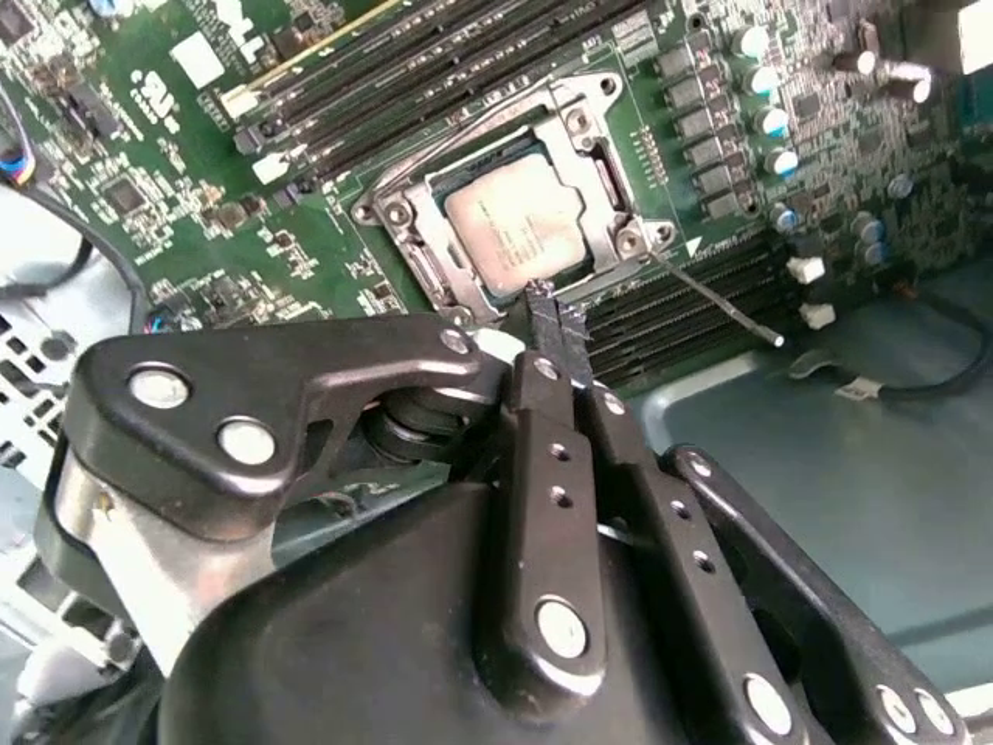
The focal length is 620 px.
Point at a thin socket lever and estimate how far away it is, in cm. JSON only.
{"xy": [717, 300], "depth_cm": 23.5}
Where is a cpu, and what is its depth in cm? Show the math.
Pixel: (520, 227)
Endpoints: (467, 252), (578, 196)
Size in the image = sqrt((578 - 467)^2 + (252 - 196)^2) = 124 px
Real size ≈ 4.3 cm
Distance from the camera = focal length * real size / size in the image = 620 * 4.3 / 124 = 21.5 cm
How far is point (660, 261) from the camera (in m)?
0.23
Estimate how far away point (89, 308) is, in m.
0.25
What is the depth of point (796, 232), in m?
0.22
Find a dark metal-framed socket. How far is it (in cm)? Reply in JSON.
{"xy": [407, 250], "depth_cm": 22.5}
